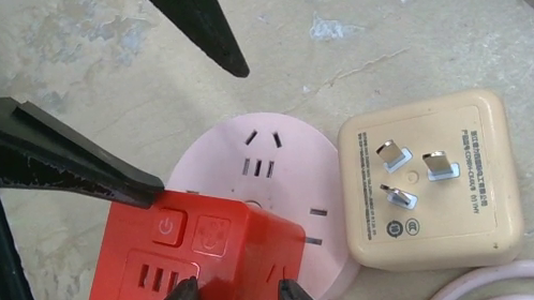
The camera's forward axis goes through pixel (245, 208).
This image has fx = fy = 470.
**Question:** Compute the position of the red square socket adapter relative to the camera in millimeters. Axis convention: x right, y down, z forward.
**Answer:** (-13, 10, 155)

